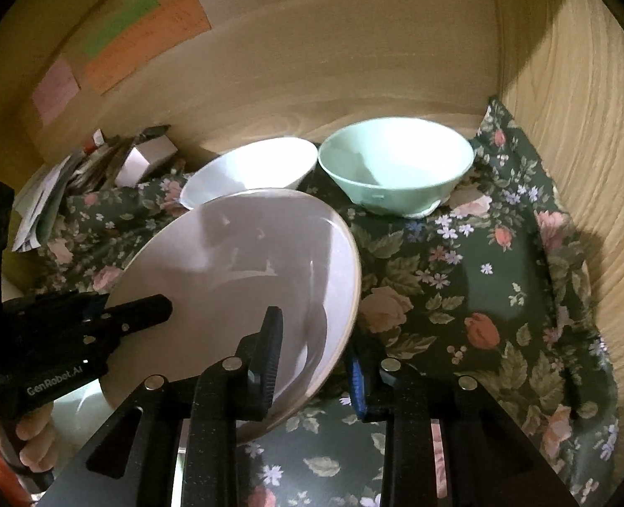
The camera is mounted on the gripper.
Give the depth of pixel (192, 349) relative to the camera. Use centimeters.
14.3 cm
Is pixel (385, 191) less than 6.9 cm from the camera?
no
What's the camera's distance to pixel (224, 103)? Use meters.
0.261 m
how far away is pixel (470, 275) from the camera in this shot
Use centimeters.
16.2 cm
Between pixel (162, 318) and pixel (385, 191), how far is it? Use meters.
0.174 m
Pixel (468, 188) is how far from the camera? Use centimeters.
22.2 cm
